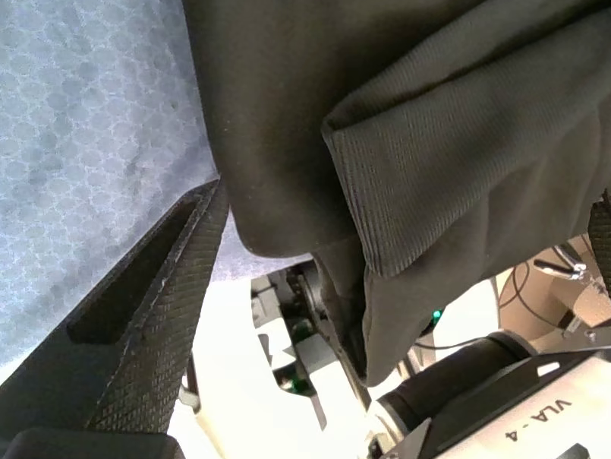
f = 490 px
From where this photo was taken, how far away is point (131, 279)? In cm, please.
9.9 centimeters.
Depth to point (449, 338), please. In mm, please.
904 millimeters.
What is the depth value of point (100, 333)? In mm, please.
90 millimeters.
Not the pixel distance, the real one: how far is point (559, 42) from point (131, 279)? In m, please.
0.219 meters.
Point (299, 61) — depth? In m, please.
0.183 meters.
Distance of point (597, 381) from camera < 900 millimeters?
Yep.
